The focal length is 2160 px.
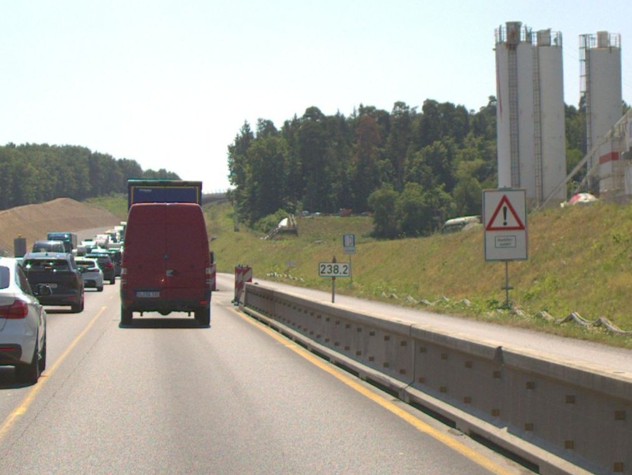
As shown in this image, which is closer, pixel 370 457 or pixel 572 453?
pixel 572 453

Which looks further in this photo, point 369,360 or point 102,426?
point 369,360

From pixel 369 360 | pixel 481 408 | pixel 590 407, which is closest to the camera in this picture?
pixel 590 407

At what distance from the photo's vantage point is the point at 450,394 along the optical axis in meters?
21.0

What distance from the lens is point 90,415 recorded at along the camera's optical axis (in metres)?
20.2

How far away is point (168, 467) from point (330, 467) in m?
1.18

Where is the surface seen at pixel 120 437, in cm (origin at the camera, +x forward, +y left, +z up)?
(1794, 162, -166)

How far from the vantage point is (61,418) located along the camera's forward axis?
2002 centimetres

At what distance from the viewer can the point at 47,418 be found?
2016 cm

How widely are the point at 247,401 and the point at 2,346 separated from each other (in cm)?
315

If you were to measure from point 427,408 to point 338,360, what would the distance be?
9132 mm

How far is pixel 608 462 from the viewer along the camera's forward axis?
45.0 feet

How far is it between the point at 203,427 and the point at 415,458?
10.3 feet

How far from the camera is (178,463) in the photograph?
15917 mm

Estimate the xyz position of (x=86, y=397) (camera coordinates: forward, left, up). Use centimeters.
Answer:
(2318, 247, -171)

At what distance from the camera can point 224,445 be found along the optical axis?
17.4m

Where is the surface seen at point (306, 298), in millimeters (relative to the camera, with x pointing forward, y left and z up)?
(41719, 185, -1158)

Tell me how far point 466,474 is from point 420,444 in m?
2.33

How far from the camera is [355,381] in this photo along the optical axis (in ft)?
85.4

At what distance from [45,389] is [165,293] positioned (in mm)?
21245

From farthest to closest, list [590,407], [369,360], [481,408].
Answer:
[369,360] > [481,408] > [590,407]

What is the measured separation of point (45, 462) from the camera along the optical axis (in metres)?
15.7
